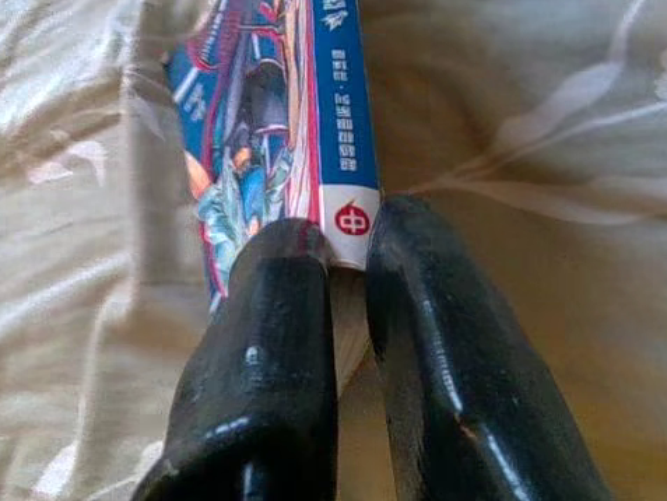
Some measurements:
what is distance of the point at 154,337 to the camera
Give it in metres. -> The depth is 0.25 m.
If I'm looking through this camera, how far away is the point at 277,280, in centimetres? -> The point at 277,280 sits about 7 cm away.
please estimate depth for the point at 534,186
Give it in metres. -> It's 0.19 m away.
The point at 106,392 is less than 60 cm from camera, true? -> yes
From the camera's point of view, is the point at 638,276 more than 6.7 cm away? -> yes
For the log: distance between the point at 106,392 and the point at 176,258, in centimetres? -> About 7 cm apart.
